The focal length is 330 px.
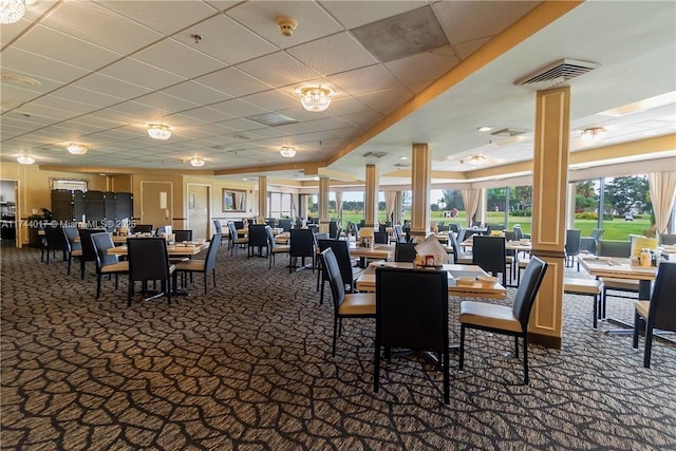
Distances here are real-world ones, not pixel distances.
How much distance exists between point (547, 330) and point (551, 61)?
2455 mm

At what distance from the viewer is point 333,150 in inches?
315

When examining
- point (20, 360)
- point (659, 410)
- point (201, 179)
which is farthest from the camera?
point (201, 179)

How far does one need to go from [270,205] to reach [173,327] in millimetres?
13690

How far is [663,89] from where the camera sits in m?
3.31

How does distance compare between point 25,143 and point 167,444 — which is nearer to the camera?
point 167,444

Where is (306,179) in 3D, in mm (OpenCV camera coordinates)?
(-1489, -2220, 15609)

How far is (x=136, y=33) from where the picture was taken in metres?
2.64

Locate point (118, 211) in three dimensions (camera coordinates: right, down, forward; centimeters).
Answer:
(-764, -48, 1138)

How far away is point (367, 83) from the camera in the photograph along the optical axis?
3.67 meters

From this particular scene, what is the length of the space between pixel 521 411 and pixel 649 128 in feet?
20.7

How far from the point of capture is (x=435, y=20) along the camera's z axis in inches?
94.9

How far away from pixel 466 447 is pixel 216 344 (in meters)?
2.34

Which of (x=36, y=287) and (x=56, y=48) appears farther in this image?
(x=36, y=287)

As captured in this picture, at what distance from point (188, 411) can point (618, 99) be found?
5.00 metres

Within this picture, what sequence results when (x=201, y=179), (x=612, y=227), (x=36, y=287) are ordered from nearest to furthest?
1. (x=36, y=287)
2. (x=612, y=227)
3. (x=201, y=179)

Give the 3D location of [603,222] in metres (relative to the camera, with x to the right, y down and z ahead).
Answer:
(7.23, -0.09, 8.89)

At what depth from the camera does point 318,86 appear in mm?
3701

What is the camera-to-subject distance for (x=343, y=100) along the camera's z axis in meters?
4.26

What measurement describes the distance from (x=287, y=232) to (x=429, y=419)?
764 cm

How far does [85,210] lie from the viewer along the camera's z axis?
10.7 metres

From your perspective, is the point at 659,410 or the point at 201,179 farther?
the point at 201,179

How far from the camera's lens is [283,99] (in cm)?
422
